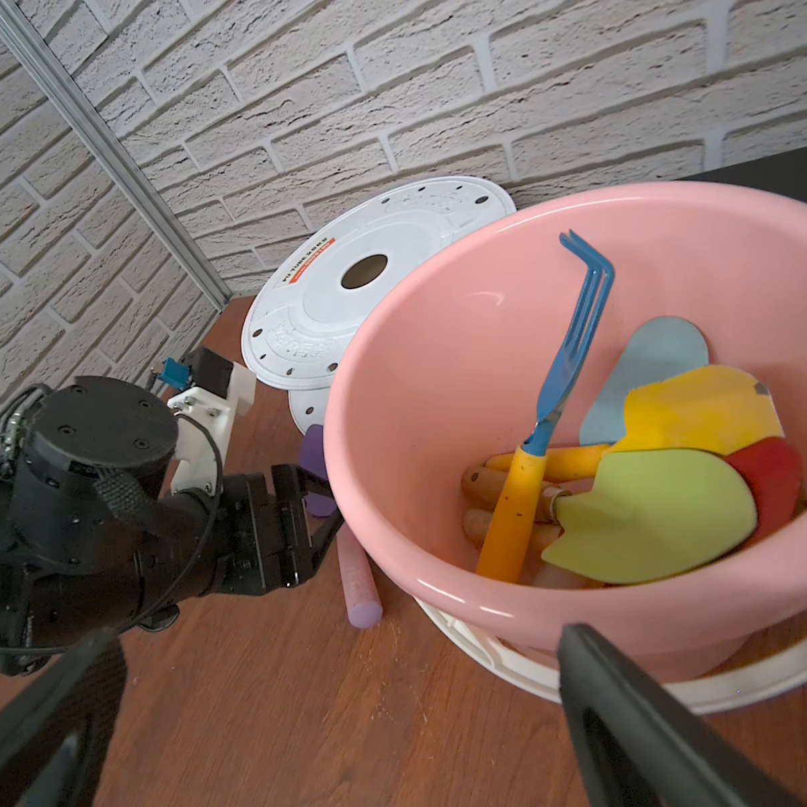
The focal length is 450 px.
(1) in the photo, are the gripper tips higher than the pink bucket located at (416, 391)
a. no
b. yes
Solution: a
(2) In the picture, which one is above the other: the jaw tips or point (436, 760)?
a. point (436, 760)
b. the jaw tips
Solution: b
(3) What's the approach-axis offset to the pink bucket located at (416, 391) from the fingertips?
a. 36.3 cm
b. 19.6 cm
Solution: b
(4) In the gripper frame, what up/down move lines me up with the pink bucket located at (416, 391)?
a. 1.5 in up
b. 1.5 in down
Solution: b
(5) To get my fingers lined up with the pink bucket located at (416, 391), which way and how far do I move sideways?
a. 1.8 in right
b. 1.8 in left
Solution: a
